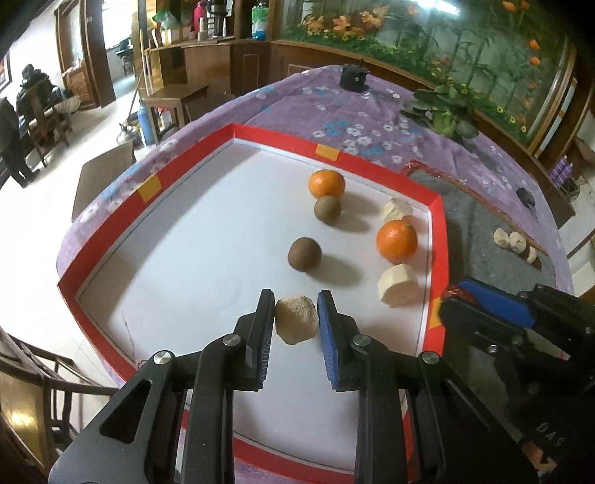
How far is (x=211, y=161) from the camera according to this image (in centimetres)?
23.2

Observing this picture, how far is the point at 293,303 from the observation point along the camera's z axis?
0.376 feet

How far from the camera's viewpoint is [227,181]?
21.5 cm

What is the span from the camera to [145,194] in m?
0.173

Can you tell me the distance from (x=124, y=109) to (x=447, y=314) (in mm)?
3207

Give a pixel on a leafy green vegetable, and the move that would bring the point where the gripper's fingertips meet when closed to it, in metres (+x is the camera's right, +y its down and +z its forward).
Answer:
[444, 112], offset (0.307, -0.303, 0.208)

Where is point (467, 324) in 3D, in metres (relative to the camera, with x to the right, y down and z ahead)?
(0.083, 0.039, 0.082)

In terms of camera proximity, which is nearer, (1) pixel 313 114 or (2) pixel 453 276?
(2) pixel 453 276

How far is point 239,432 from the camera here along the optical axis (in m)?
0.096

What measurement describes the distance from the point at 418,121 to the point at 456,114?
0.094m

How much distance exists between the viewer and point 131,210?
0.162 meters

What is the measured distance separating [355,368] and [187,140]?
301mm

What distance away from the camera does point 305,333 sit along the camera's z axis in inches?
4.35

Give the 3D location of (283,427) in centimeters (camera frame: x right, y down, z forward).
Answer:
(-0.6, 10.7, 10.1)

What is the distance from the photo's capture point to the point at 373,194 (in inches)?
8.99

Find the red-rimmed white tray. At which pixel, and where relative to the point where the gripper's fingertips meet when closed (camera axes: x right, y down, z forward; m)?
[282,136], offset (-0.013, -0.154, 0.108)

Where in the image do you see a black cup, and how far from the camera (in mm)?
(354, 77), 416 mm

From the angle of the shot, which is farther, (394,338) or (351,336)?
(394,338)

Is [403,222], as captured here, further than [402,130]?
No

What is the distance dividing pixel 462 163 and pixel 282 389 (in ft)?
1.513

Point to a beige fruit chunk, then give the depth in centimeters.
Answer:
[296,319], 11.0 centimeters
